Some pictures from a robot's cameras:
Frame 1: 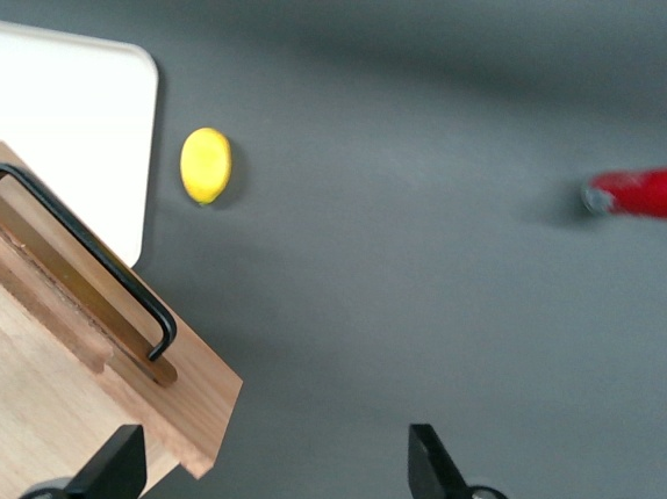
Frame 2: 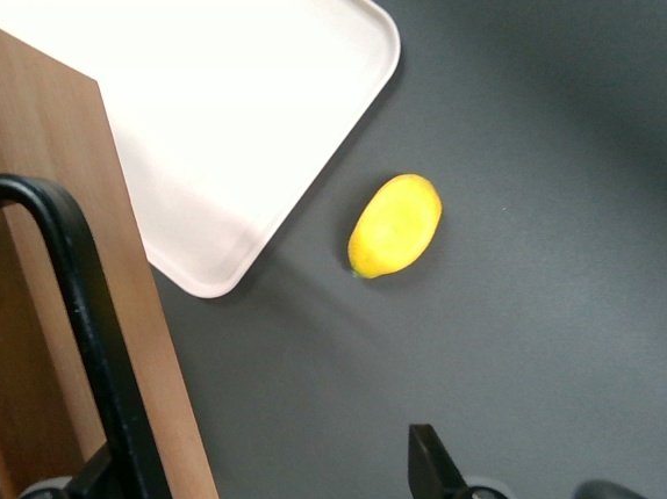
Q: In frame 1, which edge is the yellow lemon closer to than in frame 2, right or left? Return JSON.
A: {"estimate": "left"}
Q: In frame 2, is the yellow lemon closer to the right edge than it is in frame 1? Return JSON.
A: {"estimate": "yes"}
